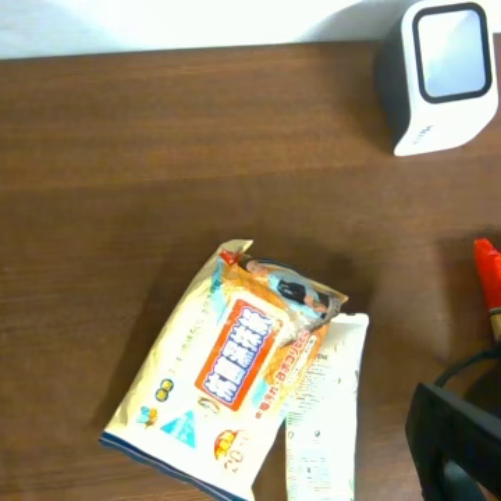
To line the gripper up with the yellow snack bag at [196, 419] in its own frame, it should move 7 millimetres to the right and 214 millimetres down.
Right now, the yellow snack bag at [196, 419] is 293 millimetres from the gripper tips.
